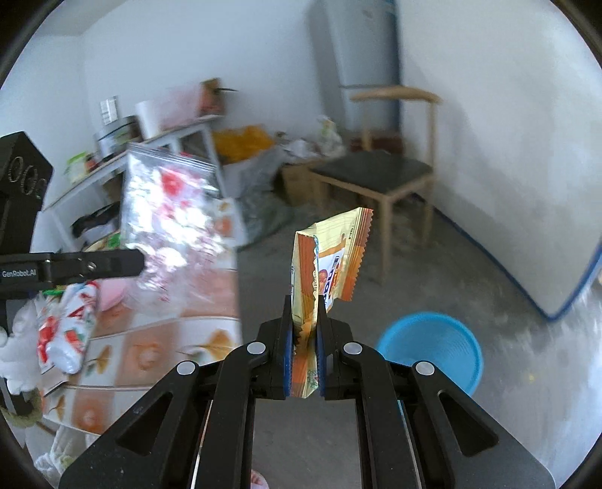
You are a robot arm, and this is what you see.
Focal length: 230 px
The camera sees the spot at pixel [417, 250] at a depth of one hundred two centimetres.
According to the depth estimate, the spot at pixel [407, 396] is six centimetres from the camera.
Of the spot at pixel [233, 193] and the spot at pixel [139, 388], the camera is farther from the spot at pixel [233, 193].
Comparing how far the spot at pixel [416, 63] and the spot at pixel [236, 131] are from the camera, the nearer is the spot at pixel [416, 63].
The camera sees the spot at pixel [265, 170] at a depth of one hundred thirty-seven centimetres.
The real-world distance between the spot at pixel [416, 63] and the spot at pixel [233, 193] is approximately one hundred fifty-one centimetres.
